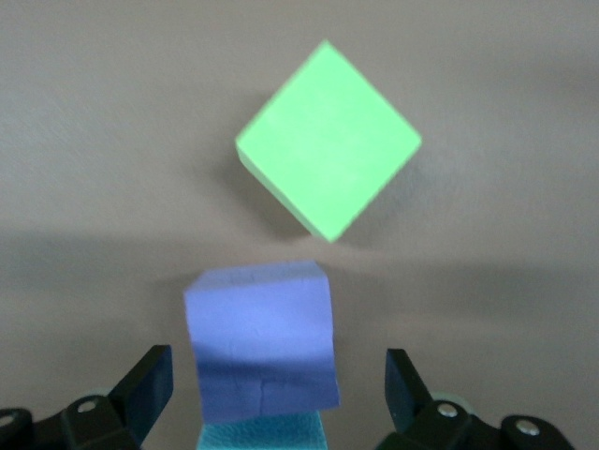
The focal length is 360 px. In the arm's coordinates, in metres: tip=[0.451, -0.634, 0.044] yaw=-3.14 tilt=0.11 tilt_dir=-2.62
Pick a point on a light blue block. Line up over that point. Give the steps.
Light blue block: at (263, 437)
Spot straight below the gripper: (279, 366)
Offset right in the image ~ -0.007 m
Offset up in the image ~ -0.017 m
Image right, in the arm's axes = (cos(yaw), sin(yaw)) = (cos(-3.14), sin(-3.14)) = (-1.000, -0.002)
Image up, in the arm's axes = (-sin(yaw), cos(yaw)) = (0.002, -1.000)
Move = offset right * image right + offset up * image up = -0.007 * (-1.000, -0.002) + (-0.017) * (0.002, -1.000) = (0.007, 0.017) m
New position = tip + move = (0.451, -0.634) + (0.007, 0.017) = (0.458, -0.617) m
Distance to move = sqrt(0.007**2 + 0.017**2) = 0.018 m
Lined up before moving (within 0.02 m)? 0.018 < 0.02, so yes
